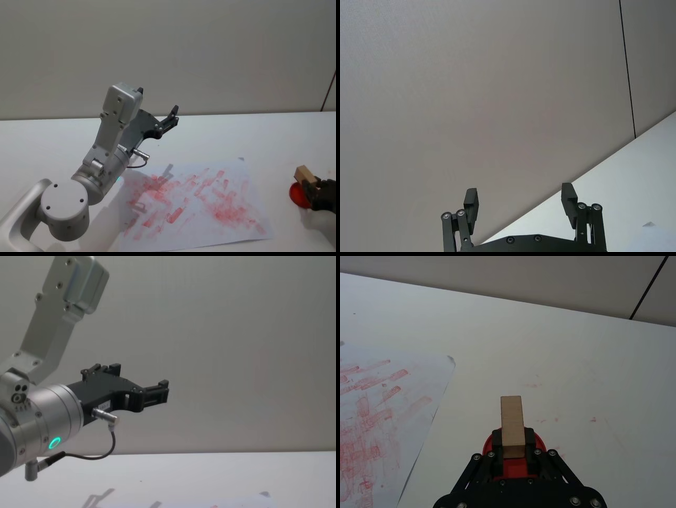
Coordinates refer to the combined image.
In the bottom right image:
the stamp at (513,425) tip-to-tip length	4.8 centimetres.
the stamp at (513,425) physical width	1.7 centimetres.
the stamp at (513,425) distance from viewpoint	16.2 centimetres.
